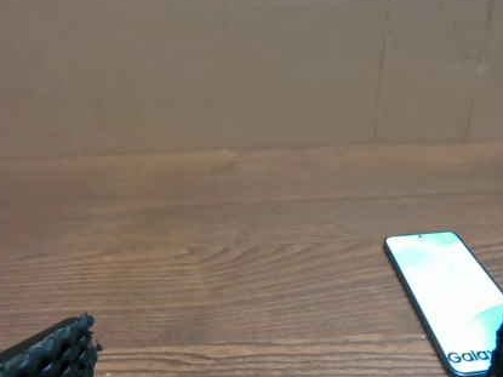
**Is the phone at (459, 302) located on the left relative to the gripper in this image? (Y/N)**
N

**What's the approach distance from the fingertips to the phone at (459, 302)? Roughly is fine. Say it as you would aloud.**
eighteen centimetres

